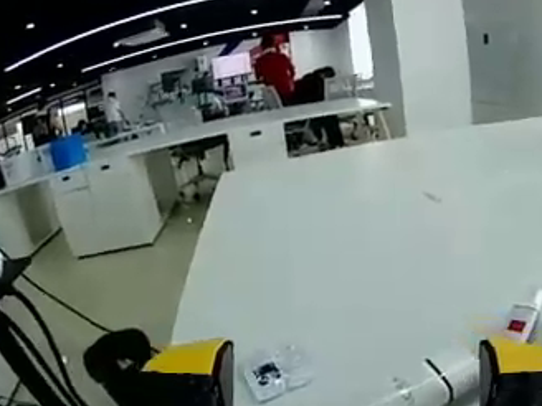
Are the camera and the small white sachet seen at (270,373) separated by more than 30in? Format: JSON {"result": false}
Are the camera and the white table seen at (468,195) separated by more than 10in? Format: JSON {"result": true}
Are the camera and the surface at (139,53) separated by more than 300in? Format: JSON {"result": false}
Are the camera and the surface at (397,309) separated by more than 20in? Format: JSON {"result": false}
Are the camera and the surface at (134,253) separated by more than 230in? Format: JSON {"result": false}
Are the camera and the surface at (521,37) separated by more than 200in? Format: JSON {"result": false}
